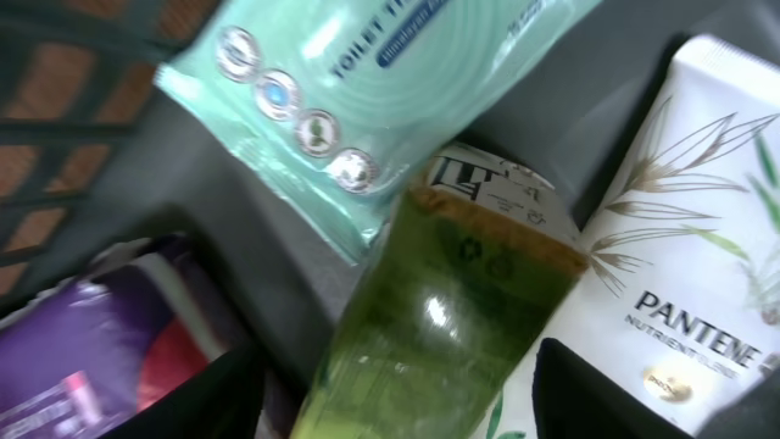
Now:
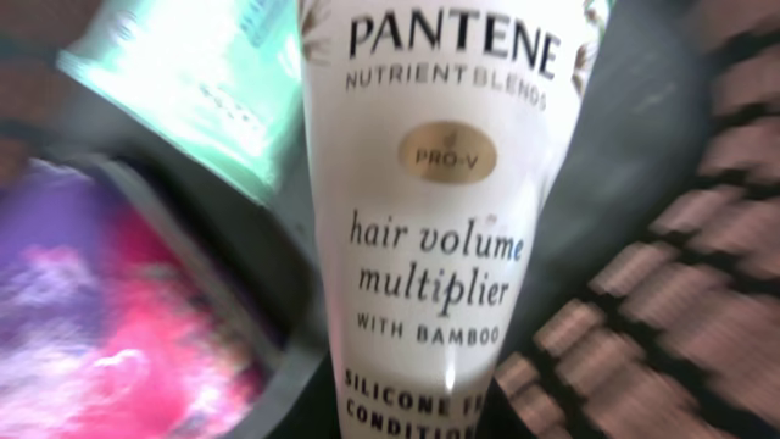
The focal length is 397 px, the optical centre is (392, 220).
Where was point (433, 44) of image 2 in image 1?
moved
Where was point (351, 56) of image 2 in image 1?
moved
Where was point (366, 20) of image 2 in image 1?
moved
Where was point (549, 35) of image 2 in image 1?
moved
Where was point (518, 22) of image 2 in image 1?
moved
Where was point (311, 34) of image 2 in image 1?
moved
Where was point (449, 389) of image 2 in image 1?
moved
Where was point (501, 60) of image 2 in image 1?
moved
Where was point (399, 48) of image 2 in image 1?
moved
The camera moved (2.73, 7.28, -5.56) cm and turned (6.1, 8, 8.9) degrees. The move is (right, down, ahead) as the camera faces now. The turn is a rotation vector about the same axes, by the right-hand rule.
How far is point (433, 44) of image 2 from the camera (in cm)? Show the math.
Same point in image 1: it moved, so can't triangulate
Estimated depth: about 5.6 cm
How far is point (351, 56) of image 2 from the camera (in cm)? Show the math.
Same point in image 1: it moved, so can't triangulate
Estimated depth: about 6.0 cm
